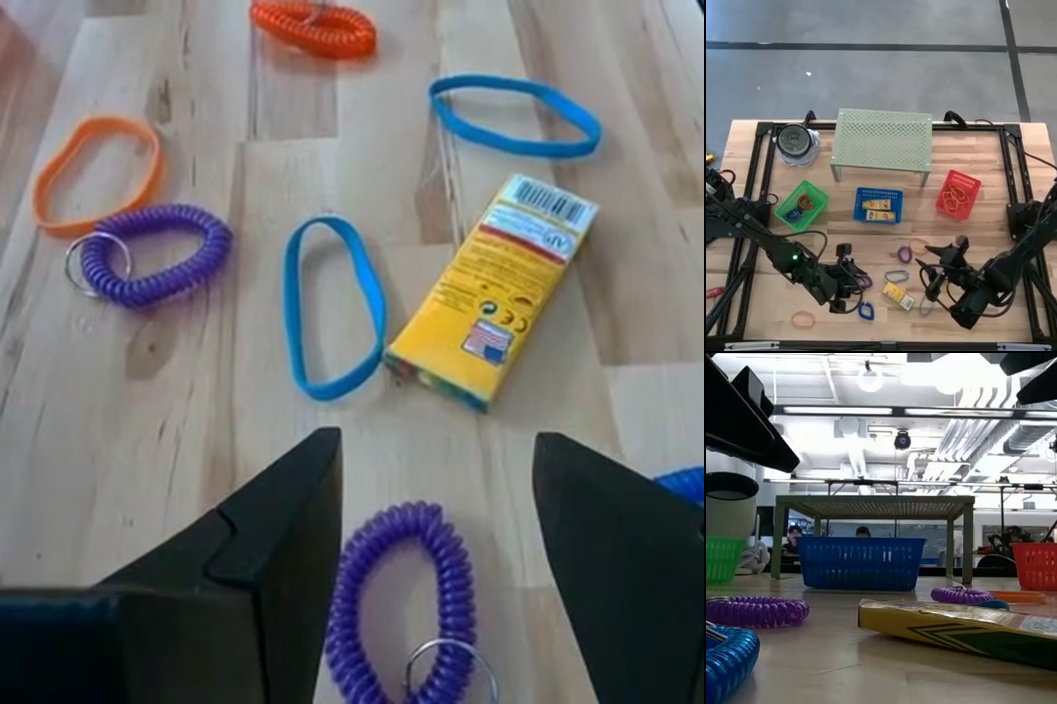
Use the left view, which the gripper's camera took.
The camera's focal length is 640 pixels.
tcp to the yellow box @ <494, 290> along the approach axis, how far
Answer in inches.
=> 4.4 inches forward.
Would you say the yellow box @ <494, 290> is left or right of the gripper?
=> Should be right.
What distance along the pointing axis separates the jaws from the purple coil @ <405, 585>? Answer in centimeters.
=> 5.0 centimeters ahead.
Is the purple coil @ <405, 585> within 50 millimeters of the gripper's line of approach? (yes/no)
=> No
